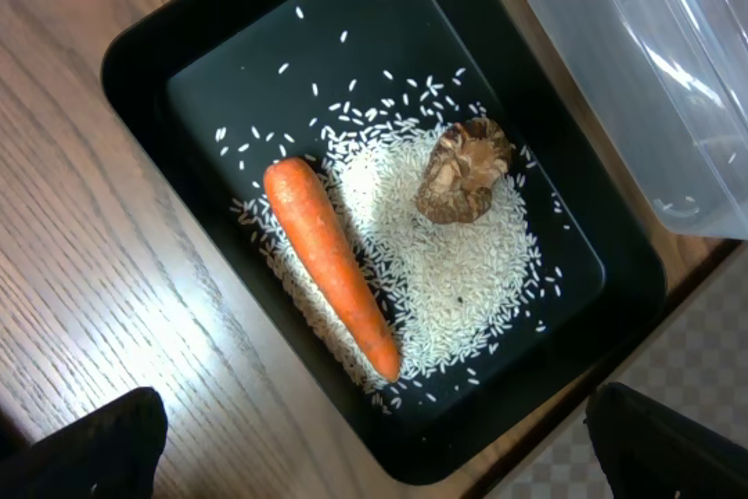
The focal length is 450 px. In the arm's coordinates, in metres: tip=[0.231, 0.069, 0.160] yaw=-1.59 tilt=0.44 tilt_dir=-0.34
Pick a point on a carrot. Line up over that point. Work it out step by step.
Carrot: pixel (335, 279)
Going straight down, the gripper lands at: (337, 301)
Gap right in the picture: about -0.001 m
Gap up in the picture: about 0.012 m
Picture right, in the arm's axes = (cos(yaw), sin(yaw)) = (cos(-1.59), sin(-1.59)) = (-0.019, -1.000)
Picture up, in the arm's axes = (-sin(yaw), cos(yaw)) = (1.000, -0.019)
Move = gap right * picture right + gap up * picture up = -0.001 * (-0.019, -1.000) + 0.012 * (1.000, -0.019) = (0.012, 0.001) m
Goal = tip + move = (0.231, 0.069) + (0.012, 0.001) = (0.243, 0.070) m
Distance to move = sqrt(0.012^2 + 0.001^2) = 0.012 m
Lined up to begin with (within 0.02 m)? 0.012 < 0.02, so yes
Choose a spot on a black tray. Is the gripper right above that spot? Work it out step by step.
Black tray: pixel (211, 83)
Going straight down, the gripper lands at: (337, 301)
Gap right in the picture: about -0.069 m
Gap up in the picture: about 0.118 m
Picture right, in the arm's axes = (cos(yaw), sin(yaw)) = (cos(-1.59), sin(-1.59)) = (-0.019, -1.000)
Picture up, in the arm's axes = (-sin(yaw), cos(yaw)) = (1.000, -0.019)
Move = gap right * picture right + gap up * picture up = -0.069 * (-0.019, -1.000) + 0.118 * (1.000, -0.019) = (0.119, 0.067) m
Goal = tip + move = (0.231, 0.069) + (0.119, 0.067) = (0.350, 0.136) m
Distance to move = sqrt(0.119^2 + 0.067^2) = 0.137 m
Lined up (within 0.02 m)? 0.137 >= 0.02, so no
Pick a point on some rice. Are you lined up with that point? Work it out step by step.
Rice: pixel (459, 264)
Going straight down, the gripper lands at: (337, 301)
Gap right in the picture: about 0.072 m
Gap up in the picture: about 0.018 m
Picture right, in the arm's axes = (cos(yaw), sin(yaw)) = (cos(-1.59), sin(-1.59)) = (-0.019, -1.000)
Picture up, in the arm's axes = (-sin(yaw), cos(yaw)) = (1.000, -0.019)
Move = gap right * picture right + gap up * picture up = 0.072 * (-0.019, -1.000) + 0.018 * (1.000, -0.019) = (0.017, -0.072) m
Goal = tip + move = (0.231, 0.069) + (0.017, -0.072) = (0.248, -0.003) m
Distance to move = sqrt(0.017^2 + (-0.072)^2) = 0.074 m
Lined up (within 0.02 m)? 0.074 >= 0.02, so no
